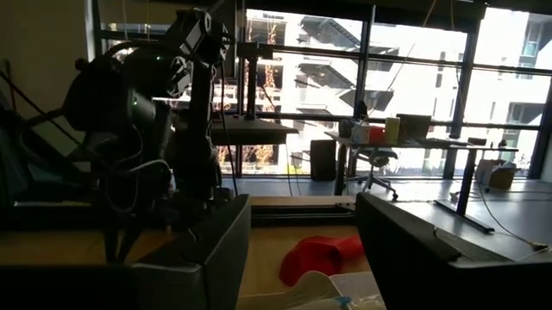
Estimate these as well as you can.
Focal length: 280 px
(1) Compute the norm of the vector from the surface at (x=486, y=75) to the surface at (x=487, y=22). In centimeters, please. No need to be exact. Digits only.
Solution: 66
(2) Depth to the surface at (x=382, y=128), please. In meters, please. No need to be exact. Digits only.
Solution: 2.26
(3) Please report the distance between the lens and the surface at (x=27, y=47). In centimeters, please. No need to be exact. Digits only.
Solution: 274
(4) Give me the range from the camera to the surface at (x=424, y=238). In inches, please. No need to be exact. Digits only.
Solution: 3
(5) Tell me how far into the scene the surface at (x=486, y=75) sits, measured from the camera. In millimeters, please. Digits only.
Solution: 3668
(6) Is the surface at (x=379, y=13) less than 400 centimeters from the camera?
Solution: Yes
